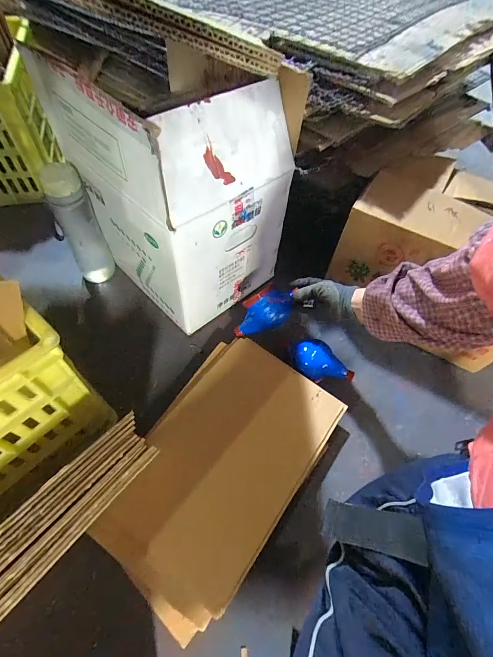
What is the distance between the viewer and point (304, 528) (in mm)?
568

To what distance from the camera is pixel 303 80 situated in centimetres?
53.0

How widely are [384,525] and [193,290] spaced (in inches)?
19.63

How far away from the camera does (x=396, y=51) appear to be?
588mm

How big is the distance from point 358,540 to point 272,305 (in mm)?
451

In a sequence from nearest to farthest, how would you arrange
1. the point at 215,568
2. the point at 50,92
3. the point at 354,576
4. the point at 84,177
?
the point at 354,576 < the point at 215,568 < the point at 50,92 < the point at 84,177

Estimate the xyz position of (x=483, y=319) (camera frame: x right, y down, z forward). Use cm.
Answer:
(21.6, -0.8, 29.2)

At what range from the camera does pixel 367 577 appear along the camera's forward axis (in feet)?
0.859

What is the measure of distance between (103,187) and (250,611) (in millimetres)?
762

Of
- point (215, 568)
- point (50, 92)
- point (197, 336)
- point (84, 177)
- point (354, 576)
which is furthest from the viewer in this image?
point (197, 336)

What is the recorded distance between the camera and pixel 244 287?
2.605ft

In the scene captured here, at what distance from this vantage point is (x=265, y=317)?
66.1 cm

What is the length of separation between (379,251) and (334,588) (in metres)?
0.575

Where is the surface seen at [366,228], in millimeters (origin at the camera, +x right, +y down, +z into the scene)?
(234, -193, 621)

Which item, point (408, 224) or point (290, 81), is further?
point (408, 224)

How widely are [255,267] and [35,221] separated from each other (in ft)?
2.614

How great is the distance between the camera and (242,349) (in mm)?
684

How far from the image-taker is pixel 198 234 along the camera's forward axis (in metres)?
0.545

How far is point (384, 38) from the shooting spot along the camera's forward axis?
615mm

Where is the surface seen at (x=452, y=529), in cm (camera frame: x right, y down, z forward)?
(10.1, 9.9, 15.7)

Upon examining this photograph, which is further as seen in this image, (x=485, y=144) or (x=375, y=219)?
(x=485, y=144)

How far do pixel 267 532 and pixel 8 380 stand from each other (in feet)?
1.398

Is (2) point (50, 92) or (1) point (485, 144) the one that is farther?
(1) point (485, 144)
